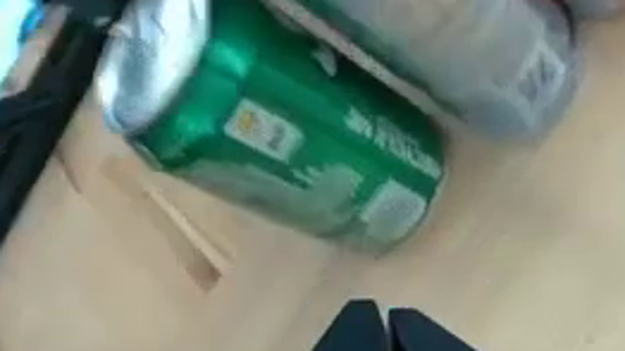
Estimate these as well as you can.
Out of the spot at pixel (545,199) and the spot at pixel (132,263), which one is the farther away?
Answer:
The spot at pixel (132,263)
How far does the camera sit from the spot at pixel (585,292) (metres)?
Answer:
0.249m
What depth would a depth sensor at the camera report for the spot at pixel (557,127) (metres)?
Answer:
0.279m
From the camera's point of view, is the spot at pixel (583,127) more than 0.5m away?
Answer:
No
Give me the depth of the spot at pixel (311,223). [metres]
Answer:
0.287m
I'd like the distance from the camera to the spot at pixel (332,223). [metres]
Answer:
0.288m
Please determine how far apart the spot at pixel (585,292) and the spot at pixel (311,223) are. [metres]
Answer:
0.099m
